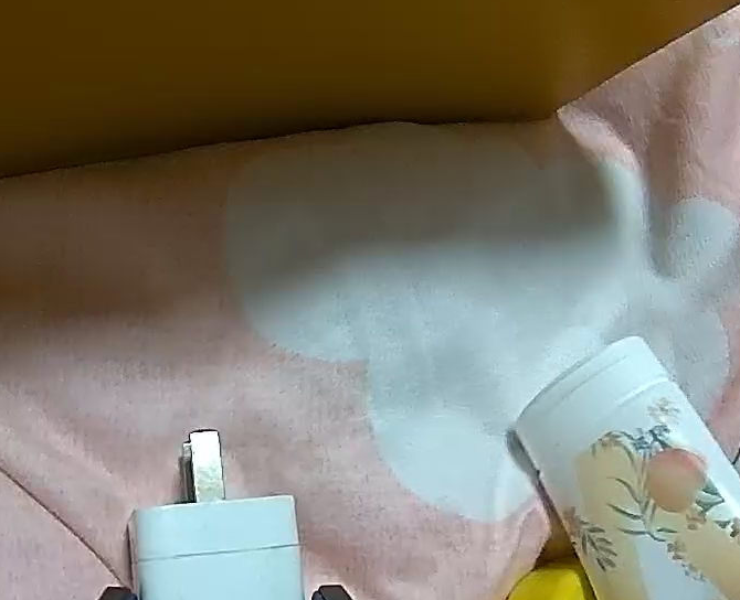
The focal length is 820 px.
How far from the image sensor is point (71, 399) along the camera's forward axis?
16.7 cm

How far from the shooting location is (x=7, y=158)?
159 mm

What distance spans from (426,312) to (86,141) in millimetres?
91

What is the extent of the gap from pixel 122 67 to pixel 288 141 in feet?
0.226

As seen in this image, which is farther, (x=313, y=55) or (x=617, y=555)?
(x=617, y=555)

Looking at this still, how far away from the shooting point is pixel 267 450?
180 mm

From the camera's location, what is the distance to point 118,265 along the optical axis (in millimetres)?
180

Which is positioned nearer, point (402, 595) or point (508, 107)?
point (402, 595)

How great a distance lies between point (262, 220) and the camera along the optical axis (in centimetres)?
19.5

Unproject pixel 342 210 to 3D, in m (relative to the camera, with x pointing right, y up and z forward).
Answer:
(-0.006, 0.022, 0.204)

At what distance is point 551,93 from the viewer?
0.735 ft

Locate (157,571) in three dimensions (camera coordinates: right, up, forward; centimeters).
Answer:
(-3.8, -4.9, 13.8)

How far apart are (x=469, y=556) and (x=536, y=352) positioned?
5.7 cm

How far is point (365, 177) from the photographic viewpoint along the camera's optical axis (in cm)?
21.0

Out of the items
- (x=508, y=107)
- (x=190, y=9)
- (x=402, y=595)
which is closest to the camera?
(x=190, y=9)

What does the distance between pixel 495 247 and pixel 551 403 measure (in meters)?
0.044

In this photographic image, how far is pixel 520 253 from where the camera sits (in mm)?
223

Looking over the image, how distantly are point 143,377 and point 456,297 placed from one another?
81mm

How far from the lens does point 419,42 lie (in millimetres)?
169

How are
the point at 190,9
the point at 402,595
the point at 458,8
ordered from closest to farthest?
the point at 190,9, the point at 458,8, the point at 402,595

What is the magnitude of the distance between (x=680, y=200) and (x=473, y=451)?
106 mm

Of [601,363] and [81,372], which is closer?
[81,372]

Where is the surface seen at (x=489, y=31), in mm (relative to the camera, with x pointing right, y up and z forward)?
(27, 59, 172)
